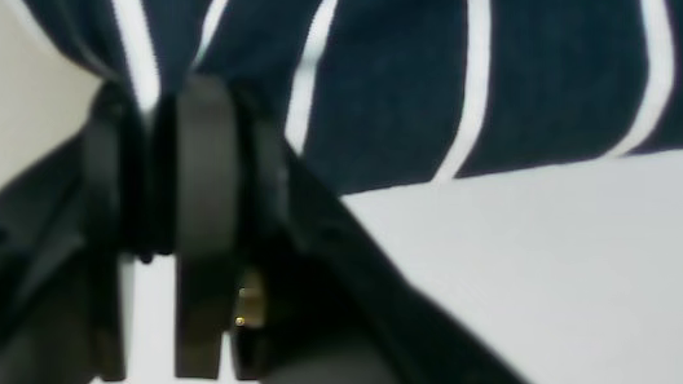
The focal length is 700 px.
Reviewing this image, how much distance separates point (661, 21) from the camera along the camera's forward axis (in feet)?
0.531

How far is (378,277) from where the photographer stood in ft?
0.262

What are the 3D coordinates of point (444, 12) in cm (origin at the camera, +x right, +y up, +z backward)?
(2.1, 3.9, -15.9)

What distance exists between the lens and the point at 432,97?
160 mm

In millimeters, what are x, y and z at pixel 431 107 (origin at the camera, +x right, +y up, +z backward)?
(18, 18, -160)

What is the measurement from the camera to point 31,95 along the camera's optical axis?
17.8 centimetres

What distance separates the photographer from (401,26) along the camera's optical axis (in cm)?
15.7

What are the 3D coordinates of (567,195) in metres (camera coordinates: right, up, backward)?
(0.050, -0.001, -0.179)

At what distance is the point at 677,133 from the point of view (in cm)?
16.9

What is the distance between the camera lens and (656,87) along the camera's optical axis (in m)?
0.165

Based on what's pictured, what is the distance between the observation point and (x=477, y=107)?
163mm

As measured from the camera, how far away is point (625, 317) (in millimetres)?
186
